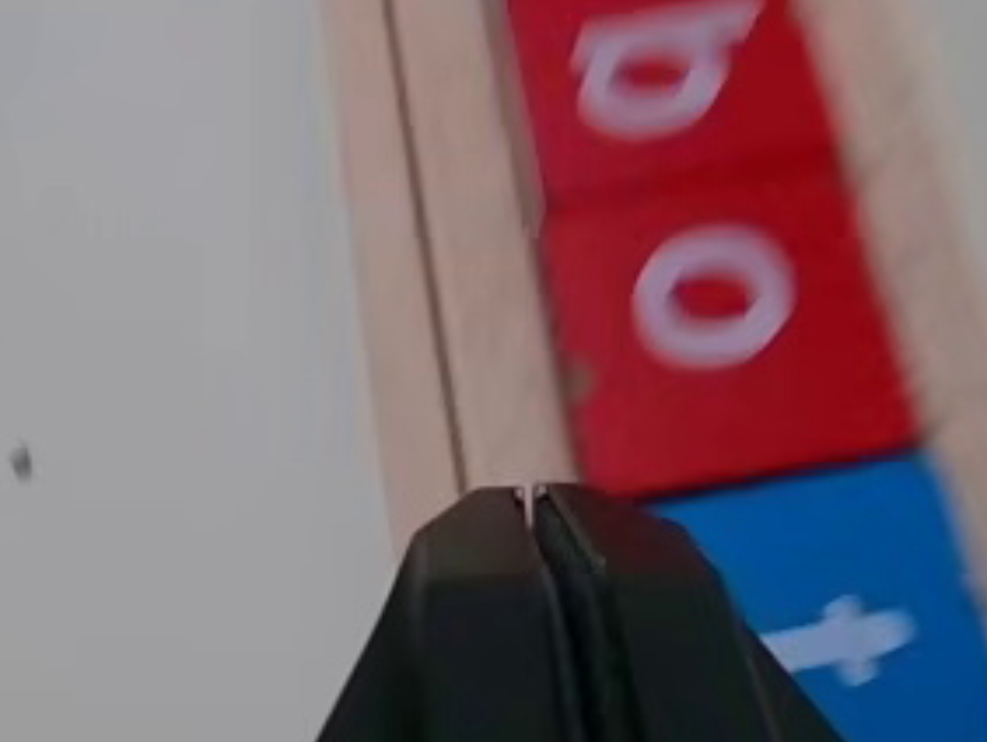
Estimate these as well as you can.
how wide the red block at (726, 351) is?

roughly 1.2in

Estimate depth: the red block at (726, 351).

5.4in from the camera.

